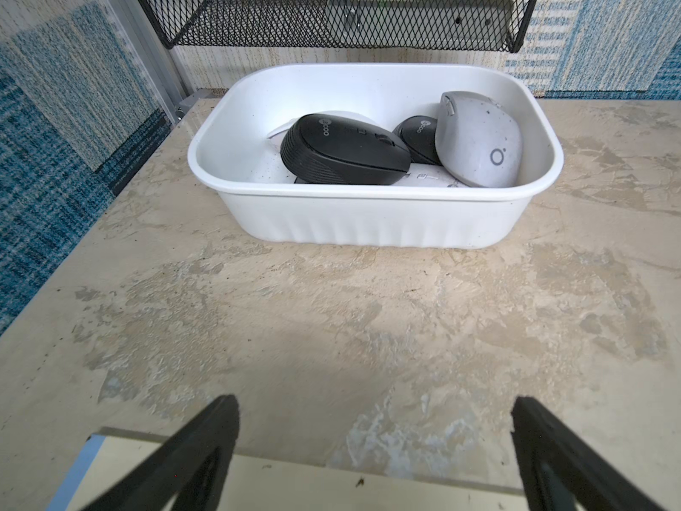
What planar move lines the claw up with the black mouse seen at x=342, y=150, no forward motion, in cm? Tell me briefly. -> About 2.5 cm to the left and 5.5 cm up.
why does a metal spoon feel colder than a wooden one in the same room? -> metal conducts heat away from your hand faster than wood does.
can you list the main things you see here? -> computer mice, a plastic tub, a mesh basket, gripper fingers
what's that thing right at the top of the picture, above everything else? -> a wire mesh basket
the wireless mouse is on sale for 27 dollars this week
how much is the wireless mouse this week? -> 27 dollars
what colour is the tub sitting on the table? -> white
